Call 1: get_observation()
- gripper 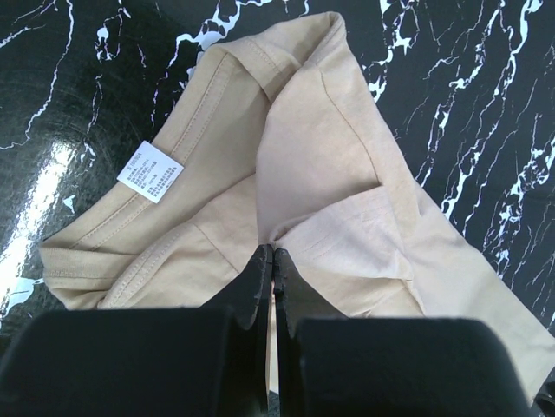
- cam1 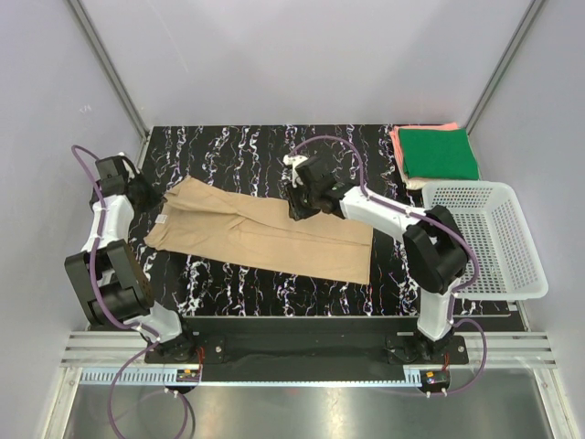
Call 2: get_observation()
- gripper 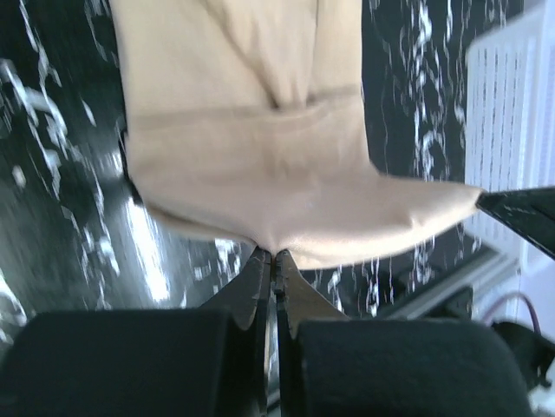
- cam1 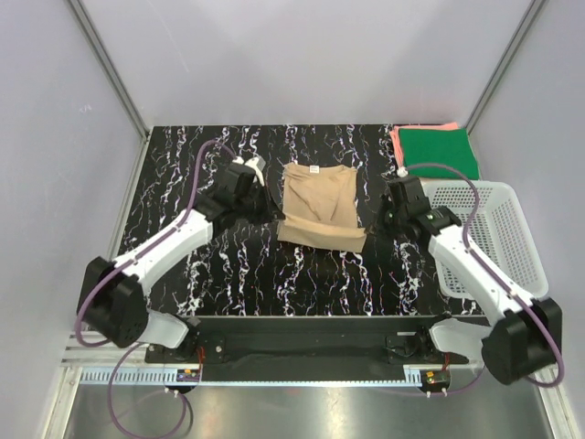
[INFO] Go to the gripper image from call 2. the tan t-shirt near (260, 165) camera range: 11.3 inches
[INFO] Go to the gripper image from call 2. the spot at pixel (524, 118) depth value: 16.2 inches
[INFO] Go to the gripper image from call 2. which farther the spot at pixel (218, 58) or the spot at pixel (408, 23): The spot at pixel (408, 23)
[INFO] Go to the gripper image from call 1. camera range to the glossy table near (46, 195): 8.1 inches
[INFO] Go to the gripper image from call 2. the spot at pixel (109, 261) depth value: 9.9 inches
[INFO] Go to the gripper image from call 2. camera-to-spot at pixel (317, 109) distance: 12.6 inches
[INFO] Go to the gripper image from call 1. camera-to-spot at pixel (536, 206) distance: 16.7 inches
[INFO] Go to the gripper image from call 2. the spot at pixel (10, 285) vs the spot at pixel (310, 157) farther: The spot at pixel (310, 157)
